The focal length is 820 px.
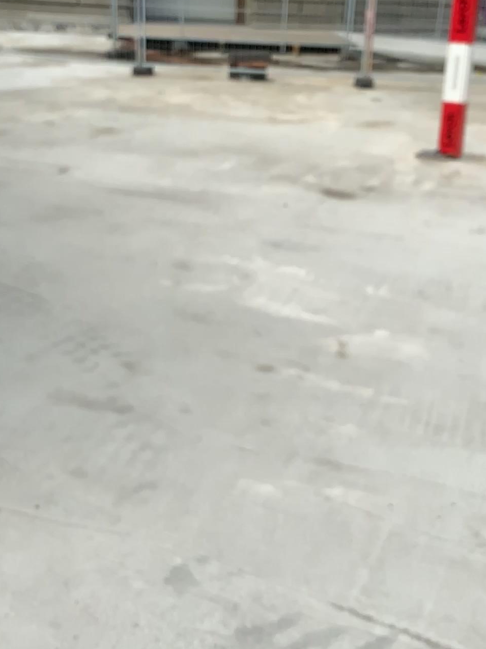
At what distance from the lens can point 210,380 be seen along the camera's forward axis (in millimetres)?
3142

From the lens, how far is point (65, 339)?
3.42 metres

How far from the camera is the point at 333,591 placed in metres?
2.08

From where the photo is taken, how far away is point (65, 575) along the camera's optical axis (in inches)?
82.3

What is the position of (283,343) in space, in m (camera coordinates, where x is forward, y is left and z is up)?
(3.49, -0.17, -0.08)

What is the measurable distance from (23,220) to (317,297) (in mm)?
1957

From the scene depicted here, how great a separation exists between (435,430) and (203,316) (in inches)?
50.7

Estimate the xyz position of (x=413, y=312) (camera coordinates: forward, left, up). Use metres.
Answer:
(3.86, -0.80, 0.06)

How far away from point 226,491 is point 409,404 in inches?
34.8

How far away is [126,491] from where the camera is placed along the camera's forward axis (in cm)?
244

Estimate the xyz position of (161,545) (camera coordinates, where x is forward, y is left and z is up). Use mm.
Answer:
(2221, 215, -582)

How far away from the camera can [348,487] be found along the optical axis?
98.5 inches

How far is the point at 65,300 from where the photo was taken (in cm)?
381

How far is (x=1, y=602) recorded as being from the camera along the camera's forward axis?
2.00 meters

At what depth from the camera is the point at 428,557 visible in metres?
2.21
